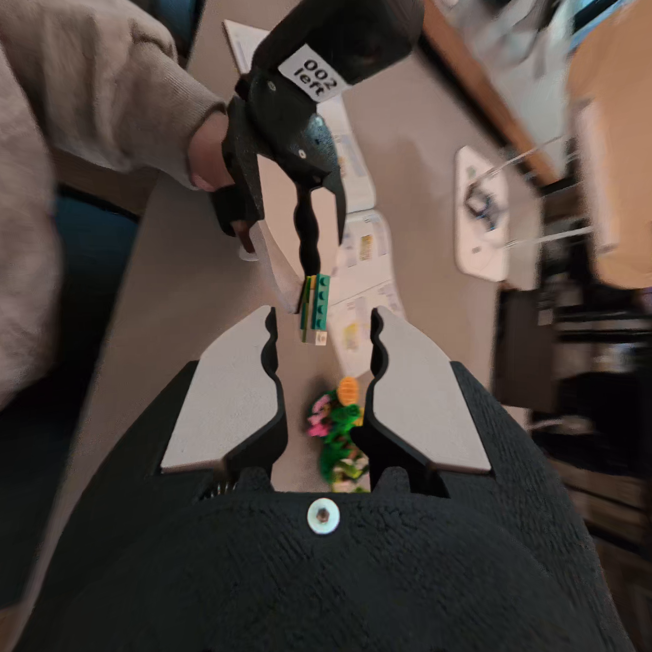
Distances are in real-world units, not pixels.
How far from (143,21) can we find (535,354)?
0.728m

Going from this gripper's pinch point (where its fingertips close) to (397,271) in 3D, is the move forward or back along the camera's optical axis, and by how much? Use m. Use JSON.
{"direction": "forward", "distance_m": 0.244}

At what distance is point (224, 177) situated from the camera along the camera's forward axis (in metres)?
0.192

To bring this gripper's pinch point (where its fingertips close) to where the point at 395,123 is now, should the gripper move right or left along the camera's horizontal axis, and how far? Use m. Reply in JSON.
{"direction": "right", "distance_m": 0.101}

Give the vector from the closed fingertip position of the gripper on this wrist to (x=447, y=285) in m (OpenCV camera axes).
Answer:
(0.203, -0.060, 0.311)

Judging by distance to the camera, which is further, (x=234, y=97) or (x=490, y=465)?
(x=234, y=97)

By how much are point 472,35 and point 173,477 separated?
2.191 ft

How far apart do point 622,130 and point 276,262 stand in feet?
1.624

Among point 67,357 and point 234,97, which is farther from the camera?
point 67,357

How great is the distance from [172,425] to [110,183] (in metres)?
1.005

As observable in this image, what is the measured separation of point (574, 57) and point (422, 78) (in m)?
0.191

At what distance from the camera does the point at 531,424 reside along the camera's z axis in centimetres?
168.1

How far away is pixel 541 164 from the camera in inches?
23.93

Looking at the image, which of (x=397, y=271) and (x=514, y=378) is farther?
(x=514, y=378)

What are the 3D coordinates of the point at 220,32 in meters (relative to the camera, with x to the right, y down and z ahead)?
(-0.102, -0.283, 0.264)

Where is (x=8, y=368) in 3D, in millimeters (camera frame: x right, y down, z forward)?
(-258, 34, 222)

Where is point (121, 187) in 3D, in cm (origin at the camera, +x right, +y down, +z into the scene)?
(-59.2, -39.9, 79.1)

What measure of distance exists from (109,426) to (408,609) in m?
0.242

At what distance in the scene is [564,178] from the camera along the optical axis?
659 millimetres

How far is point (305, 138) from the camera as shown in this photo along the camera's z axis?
18.3cm

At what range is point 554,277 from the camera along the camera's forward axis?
1884 millimetres

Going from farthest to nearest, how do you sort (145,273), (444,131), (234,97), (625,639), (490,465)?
(444,131), (145,273), (234,97), (490,465), (625,639)

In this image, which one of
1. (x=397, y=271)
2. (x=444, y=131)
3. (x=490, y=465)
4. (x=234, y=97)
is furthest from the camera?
(x=444, y=131)

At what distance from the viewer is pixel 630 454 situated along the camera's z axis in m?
1.206

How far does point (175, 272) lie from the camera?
23.4 centimetres

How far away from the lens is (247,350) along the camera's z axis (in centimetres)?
9.7

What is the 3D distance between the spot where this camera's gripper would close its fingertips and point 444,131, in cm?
49.5
